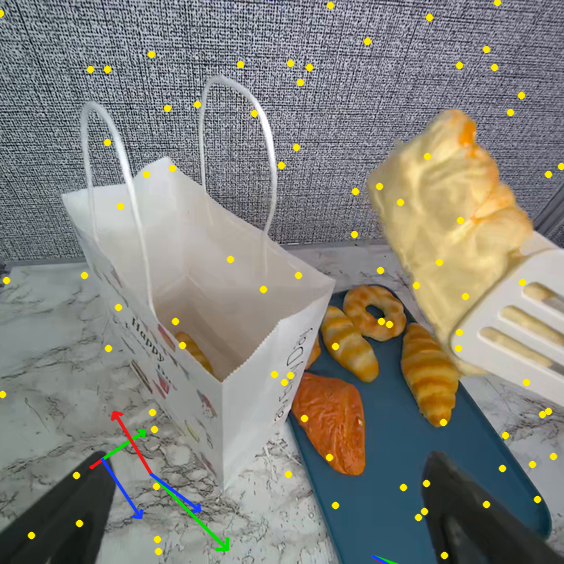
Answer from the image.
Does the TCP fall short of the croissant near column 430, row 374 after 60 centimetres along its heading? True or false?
false
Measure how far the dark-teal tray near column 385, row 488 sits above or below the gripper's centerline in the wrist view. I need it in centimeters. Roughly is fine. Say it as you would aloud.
down: twenty-nine centimetres
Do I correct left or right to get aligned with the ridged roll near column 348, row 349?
right
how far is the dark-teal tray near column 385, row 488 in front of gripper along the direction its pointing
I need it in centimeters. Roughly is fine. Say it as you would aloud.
eighteen centimetres
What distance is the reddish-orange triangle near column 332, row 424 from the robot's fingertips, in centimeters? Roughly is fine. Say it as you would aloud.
thirty-three centimetres
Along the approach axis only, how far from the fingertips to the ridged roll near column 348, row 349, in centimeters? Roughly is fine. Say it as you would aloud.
thirty-two centimetres
